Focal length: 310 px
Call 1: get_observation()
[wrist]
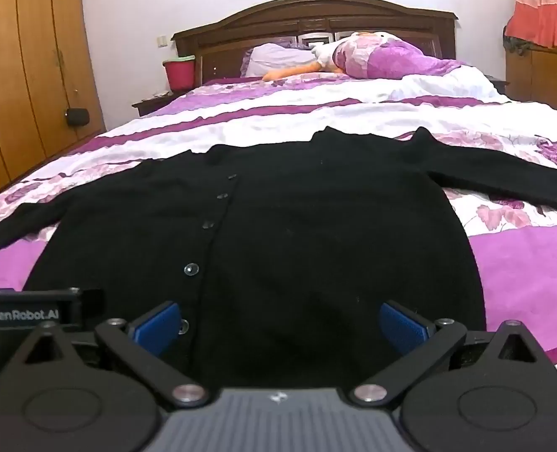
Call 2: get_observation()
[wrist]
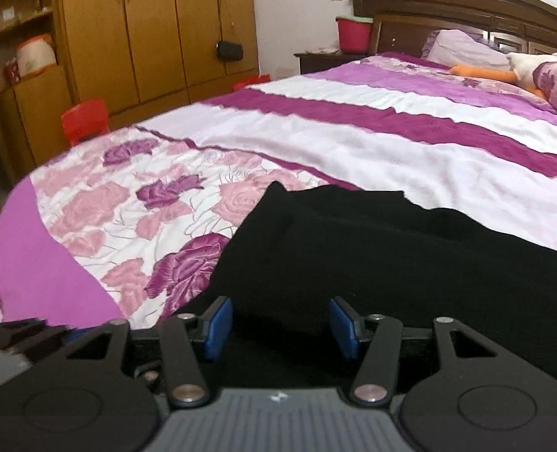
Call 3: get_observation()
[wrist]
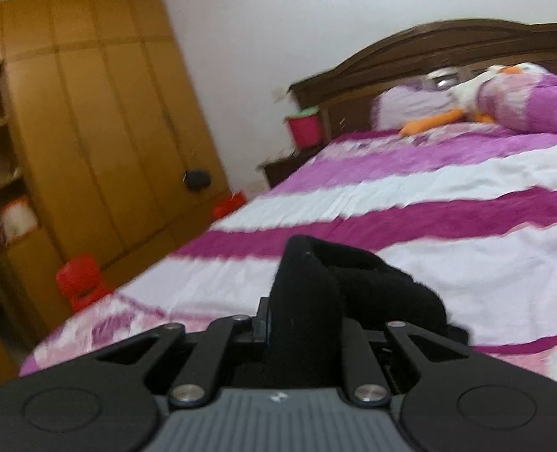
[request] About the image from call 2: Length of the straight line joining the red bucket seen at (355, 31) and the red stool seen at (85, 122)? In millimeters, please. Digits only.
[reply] 1694
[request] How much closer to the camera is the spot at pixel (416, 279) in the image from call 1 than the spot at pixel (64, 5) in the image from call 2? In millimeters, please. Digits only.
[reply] 866
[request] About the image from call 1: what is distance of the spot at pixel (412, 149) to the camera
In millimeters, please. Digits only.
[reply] 373
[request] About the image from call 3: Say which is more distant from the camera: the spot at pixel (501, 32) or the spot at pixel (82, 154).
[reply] spot at pixel (82, 154)
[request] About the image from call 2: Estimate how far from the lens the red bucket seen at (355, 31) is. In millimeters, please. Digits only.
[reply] 1661
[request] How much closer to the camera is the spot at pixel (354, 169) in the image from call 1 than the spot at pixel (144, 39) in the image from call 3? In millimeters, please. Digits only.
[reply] 1757
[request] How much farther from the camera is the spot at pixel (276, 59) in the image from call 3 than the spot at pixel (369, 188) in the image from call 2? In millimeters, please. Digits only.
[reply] 1743
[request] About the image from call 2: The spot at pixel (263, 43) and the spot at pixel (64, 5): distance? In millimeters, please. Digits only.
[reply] 1683
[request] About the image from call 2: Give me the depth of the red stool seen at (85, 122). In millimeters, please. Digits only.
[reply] 1386
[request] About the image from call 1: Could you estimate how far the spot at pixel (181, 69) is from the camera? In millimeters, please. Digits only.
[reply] 1974
